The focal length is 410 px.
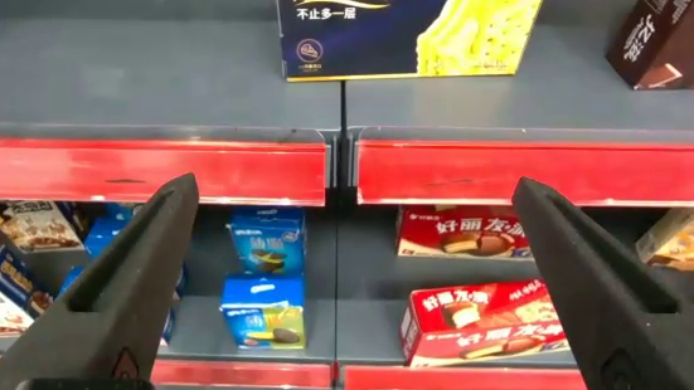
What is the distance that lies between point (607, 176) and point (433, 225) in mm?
321

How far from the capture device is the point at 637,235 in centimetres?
62.1

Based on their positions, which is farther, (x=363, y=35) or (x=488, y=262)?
(x=488, y=262)

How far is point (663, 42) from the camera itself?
0.842 feet

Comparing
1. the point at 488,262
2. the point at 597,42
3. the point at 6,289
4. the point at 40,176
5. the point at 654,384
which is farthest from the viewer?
the point at 488,262

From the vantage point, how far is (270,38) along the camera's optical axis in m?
0.307

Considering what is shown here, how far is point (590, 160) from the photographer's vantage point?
0.254 m

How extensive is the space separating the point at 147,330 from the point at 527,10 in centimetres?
26.2

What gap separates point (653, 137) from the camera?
9.95 inches

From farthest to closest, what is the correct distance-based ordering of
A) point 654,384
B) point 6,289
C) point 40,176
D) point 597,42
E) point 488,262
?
point 488,262 → point 6,289 → point 597,42 → point 40,176 → point 654,384

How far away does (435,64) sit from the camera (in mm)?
273

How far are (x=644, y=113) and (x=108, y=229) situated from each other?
57.4cm

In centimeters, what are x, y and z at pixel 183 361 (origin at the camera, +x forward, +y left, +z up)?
(51.2, 20.9, -21.3)

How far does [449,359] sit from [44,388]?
0.517m

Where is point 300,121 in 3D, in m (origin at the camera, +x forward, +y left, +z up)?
(0.247, 0.028, 0.044)

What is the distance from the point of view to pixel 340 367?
0.526m

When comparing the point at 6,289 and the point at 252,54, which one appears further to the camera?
the point at 6,289

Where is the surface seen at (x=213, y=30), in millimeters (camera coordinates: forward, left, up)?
(309, 101, 125)

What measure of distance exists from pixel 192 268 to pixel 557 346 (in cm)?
49.5

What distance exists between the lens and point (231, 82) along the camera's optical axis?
10.55 inches

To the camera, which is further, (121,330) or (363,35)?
(363,35)

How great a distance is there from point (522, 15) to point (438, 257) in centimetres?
41.4

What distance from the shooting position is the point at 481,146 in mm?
250
